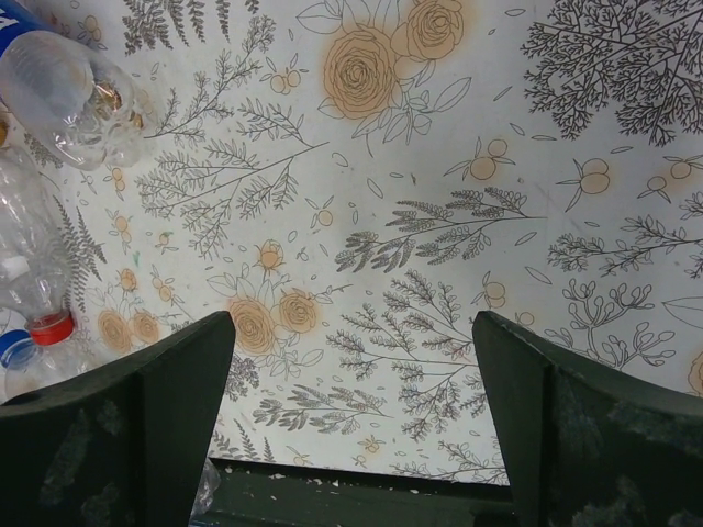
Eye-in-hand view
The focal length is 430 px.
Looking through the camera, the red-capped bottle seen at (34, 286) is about 334 millimeters away.
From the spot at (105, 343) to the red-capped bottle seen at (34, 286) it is 70 millimeters.
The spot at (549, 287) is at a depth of 202 millimeters.
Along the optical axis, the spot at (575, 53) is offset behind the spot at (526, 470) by 69 millimeters.
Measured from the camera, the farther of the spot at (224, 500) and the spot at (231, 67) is the spot at (224, 500).
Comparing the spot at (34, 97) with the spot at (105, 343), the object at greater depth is the spot at (105, 343).
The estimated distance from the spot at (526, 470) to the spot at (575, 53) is 161 millimeters.
